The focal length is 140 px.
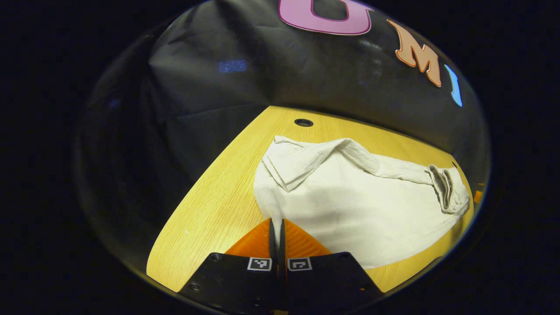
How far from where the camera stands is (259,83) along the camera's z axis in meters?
0.412

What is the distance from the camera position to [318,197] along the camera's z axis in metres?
0.172

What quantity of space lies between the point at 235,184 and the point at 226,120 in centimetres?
40.0

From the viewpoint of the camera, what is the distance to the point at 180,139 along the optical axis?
1.595 ft

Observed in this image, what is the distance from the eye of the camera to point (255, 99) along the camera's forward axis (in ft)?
1.532

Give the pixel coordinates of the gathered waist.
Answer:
(444, 188)

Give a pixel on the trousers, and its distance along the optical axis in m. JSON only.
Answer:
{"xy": [350, 205], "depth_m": 0.159}

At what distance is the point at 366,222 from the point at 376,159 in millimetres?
148

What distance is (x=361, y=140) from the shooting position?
0.335 m

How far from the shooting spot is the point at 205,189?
0.180m

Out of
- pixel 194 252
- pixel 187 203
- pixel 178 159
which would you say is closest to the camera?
pixel 194 252

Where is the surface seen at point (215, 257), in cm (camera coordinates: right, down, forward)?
(-4.0, 6.9, 6.0)

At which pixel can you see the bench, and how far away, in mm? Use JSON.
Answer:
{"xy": [210, 210], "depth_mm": 155}

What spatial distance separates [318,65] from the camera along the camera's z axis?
329 mm

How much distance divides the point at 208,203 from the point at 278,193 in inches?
3.83

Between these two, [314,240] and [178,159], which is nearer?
[314,240]

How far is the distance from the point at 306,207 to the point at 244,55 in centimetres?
49.2

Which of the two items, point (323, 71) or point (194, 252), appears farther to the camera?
point (323, 71)

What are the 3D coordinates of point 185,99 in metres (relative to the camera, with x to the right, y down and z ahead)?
(-0.346, -0.251, 0.388)

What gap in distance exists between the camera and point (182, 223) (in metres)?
0.132
